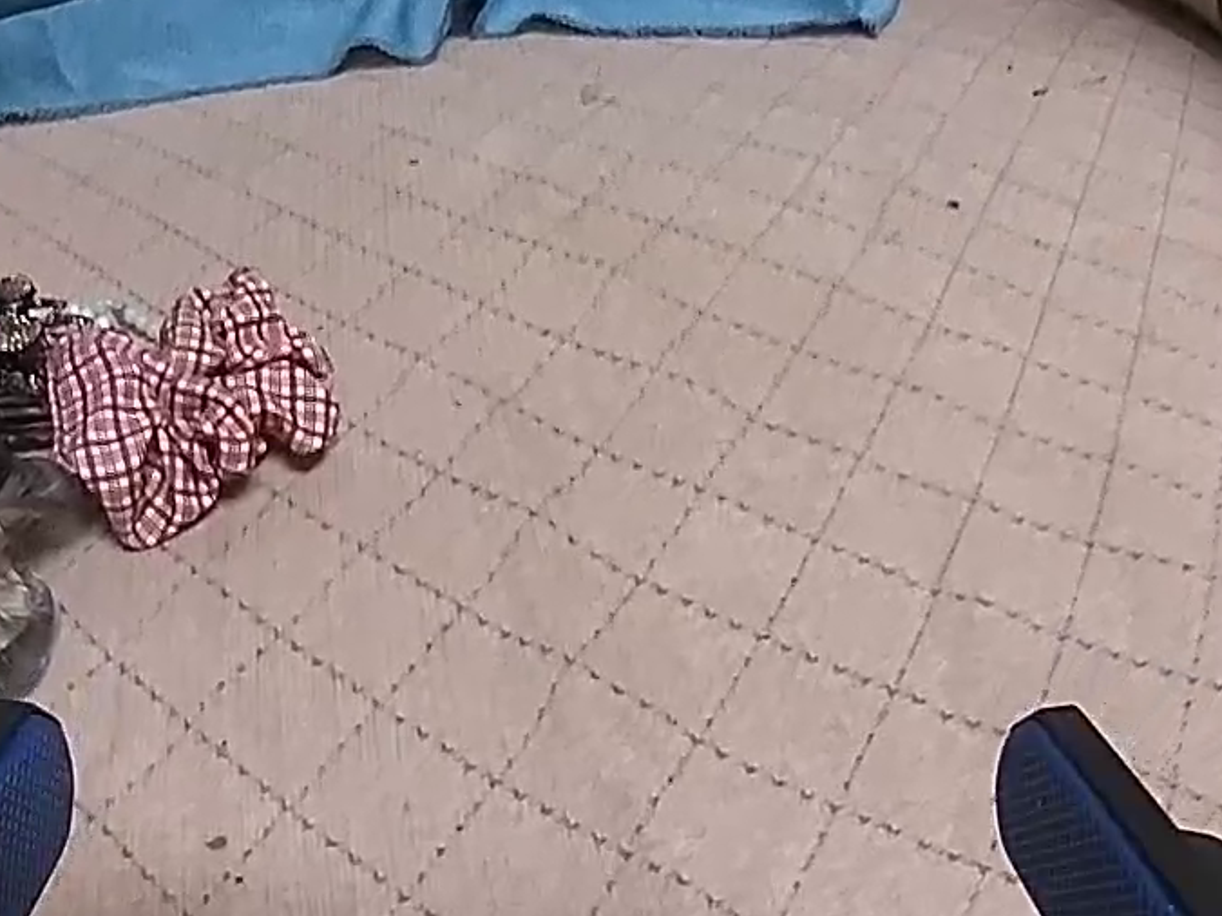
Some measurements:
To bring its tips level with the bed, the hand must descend 9.9 centimetres.
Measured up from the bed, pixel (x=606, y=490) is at 0.0 centimetres.
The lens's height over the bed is 21.1 centimetres.
